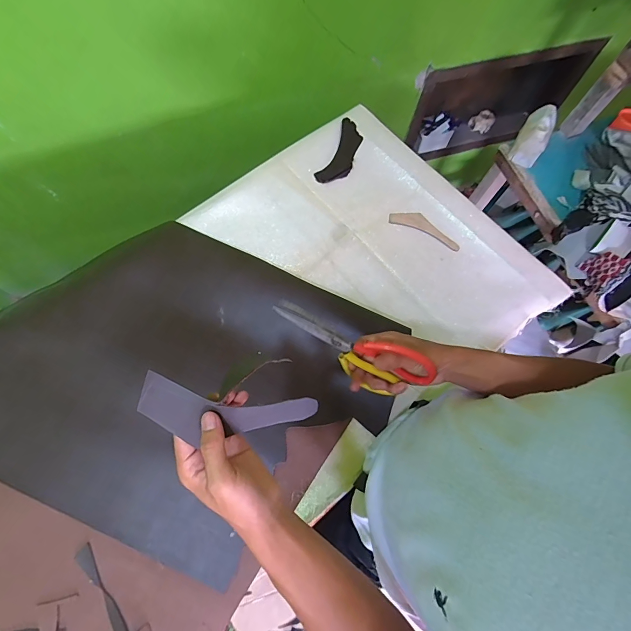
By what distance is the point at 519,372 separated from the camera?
0.44 meters

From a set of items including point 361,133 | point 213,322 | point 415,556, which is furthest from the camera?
point 361,133

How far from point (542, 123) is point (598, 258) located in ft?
1.23

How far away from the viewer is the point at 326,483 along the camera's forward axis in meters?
0.57

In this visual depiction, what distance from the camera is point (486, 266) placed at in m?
0.72

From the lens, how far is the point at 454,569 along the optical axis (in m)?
0.25

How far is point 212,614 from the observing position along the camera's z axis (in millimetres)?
504

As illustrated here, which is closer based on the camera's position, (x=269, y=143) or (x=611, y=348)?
(x=611, y=348)

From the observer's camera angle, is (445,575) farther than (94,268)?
No

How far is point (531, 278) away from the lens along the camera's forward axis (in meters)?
0.71

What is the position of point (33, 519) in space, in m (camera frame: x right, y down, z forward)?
(-0.415, 0.300, 0.532)

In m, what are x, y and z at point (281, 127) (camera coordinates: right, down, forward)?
(-0.108, -0.593, 1.139)

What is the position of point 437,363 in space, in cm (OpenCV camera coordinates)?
(15.1, 6.0, 44.6)

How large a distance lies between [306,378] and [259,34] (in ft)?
2.79

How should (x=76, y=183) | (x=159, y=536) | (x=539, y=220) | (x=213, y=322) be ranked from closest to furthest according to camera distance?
(x=159, y=536) < (x=213, y=322) < (x=539, y=220) < (x=76, y=183)

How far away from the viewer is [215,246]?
68.7 cm

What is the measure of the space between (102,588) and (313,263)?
1.976 ft

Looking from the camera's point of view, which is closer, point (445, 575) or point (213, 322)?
point (445, 575)

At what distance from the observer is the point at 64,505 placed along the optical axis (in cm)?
53.9

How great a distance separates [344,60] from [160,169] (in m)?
0.61

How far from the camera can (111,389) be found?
62.8 cm

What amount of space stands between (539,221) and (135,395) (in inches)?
40.59

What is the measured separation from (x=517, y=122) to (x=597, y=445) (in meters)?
1.72
